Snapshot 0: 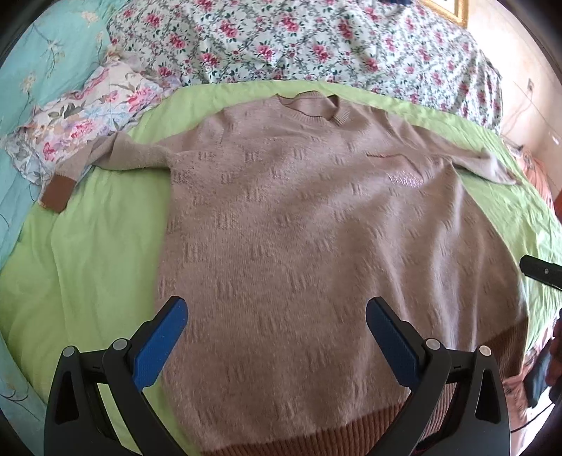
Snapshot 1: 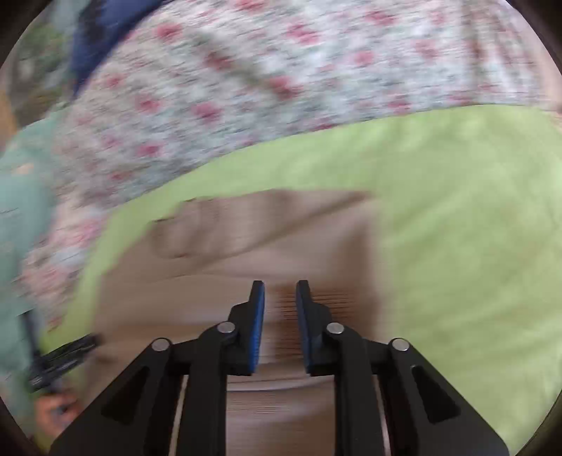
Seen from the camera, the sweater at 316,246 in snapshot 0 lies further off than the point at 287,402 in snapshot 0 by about 8.6cm.
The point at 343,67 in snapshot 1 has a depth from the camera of 26.5cm.
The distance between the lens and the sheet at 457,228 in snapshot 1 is 15.6cm.
